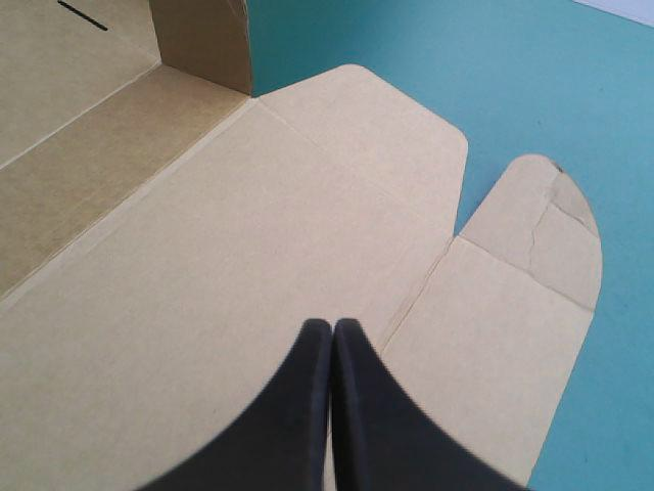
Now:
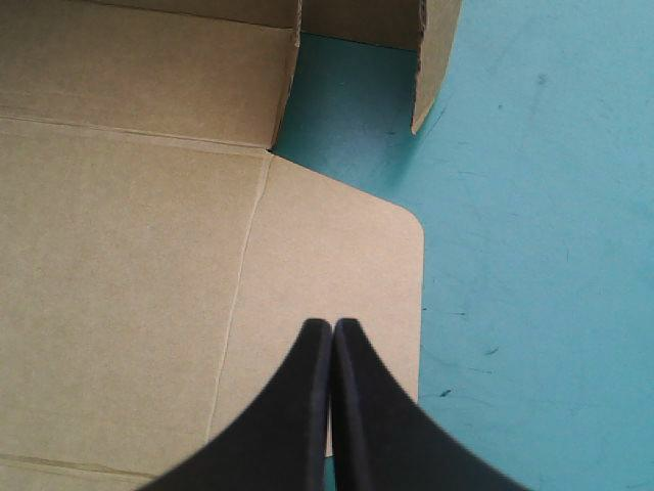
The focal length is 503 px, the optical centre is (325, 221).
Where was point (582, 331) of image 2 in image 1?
out of view
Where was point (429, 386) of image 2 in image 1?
out of view
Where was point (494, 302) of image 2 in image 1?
out of view
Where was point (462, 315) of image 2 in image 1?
out of view
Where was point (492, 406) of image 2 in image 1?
out of view
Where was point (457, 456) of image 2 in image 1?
on the gripper
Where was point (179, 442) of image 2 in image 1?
out of view
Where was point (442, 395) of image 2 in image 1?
out of view
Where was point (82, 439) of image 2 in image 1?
out of view
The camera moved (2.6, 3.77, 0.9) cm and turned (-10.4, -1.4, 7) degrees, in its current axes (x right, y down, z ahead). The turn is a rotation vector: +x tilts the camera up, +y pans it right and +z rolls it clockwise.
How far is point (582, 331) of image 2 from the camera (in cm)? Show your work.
In image 1: out of view, so can't triangulate
Depth by eye ≈ 26.7 cm
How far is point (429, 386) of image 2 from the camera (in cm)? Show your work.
In image 1: out of view, so can't triangulate
Depth by eye ≈ 25.2 cm
